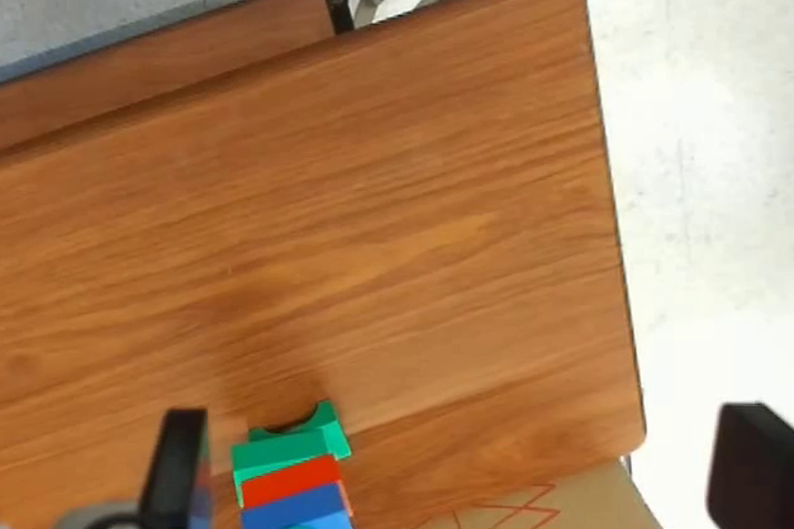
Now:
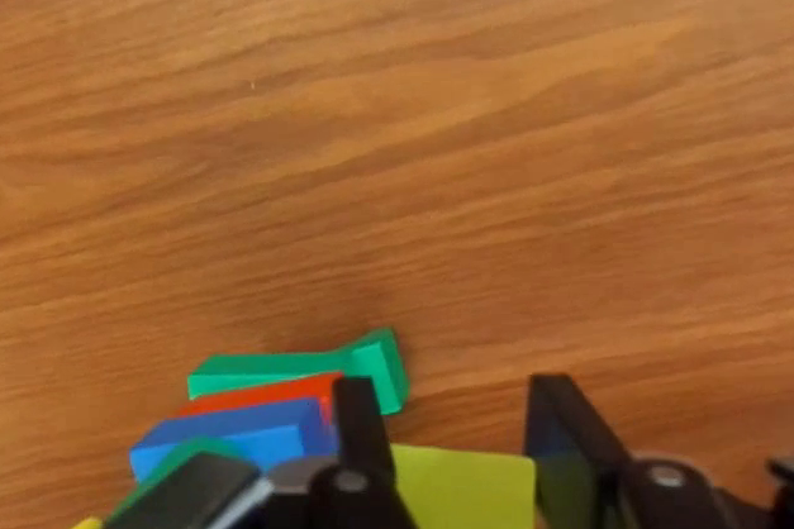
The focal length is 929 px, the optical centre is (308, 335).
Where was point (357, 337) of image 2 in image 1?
[313, 410]
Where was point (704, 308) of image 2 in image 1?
[507, 361]
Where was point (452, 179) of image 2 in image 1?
[362, 311]
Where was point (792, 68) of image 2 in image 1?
[546, 234]
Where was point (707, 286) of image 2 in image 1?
[508, 350]
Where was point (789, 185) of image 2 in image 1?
[547, 293]
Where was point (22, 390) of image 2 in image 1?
[67, 482]
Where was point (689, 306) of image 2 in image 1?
[499, 361]
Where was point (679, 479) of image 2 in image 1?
on the gripper
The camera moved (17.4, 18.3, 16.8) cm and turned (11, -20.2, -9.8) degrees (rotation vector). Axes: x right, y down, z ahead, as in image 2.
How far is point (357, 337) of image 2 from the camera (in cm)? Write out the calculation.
Same point in image 1: (313, 410)
Lens distortion: small
With the camera's turn undone = (313, 410) rotated by (-11, 20.2, 9.8) degrees = (630, 637)
Disparity in y = 637 - 337 = 300 px
Pixels from centre = 637 - 335 = 302 px
Depth = (focal length · move down - pixels from centre · move ahead) / disparity = (929 · 18.3 - 302 · 16.8) / 300 = (17000.7 - 5073.6) / 300 = 11927.1 / 300 = 39.8 cm
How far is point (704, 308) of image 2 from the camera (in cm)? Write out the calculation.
Same point in image 1: (507, 361)
Lens distortion: small
With the camera's turn undone = (507, 361) rotated by (-11, 20.2, 9.8) degrees = (881, 635)
Disparity in y = 635 - 308 = 327 px
Pixels from centre = 635 - 335 = 300 px
Depth = (focal length · move down - pixels from centre · move ahead) / disparity = (929 · 18.3 - 300 · 16.8) / 327 = (17000.7 - 5040) / 327 = 11960.7 / 327 = 36.6 cm
